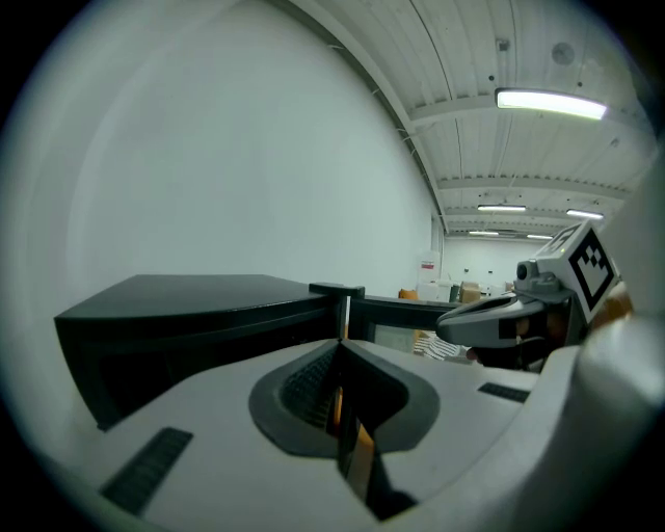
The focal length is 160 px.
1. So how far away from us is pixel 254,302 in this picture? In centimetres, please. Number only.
17.4
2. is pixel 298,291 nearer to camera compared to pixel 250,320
no
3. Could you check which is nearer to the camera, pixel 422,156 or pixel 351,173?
pixel 351,173
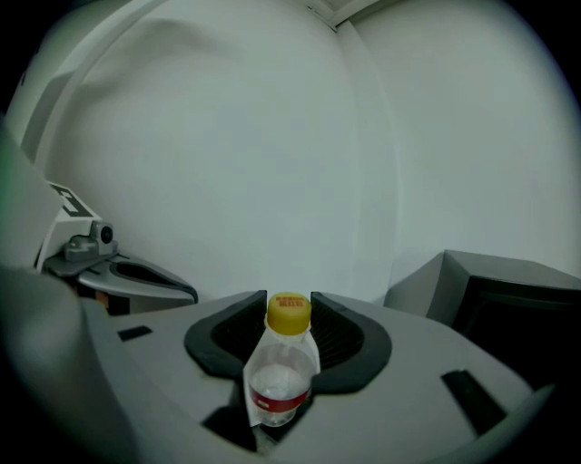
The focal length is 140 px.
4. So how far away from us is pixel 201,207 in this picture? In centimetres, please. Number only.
21.8
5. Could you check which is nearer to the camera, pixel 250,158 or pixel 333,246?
pixel 250,158
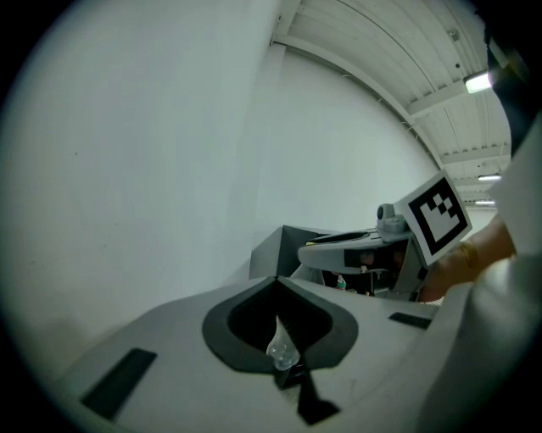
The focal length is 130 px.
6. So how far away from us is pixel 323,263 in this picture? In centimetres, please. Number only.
14.2
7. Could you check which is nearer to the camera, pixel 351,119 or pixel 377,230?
pixel 377,230
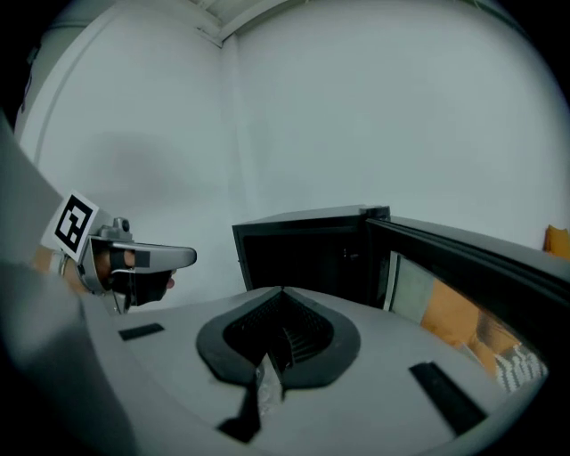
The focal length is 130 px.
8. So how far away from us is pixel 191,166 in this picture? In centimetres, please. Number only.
57.6
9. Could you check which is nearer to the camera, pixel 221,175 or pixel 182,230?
pixel 182,230
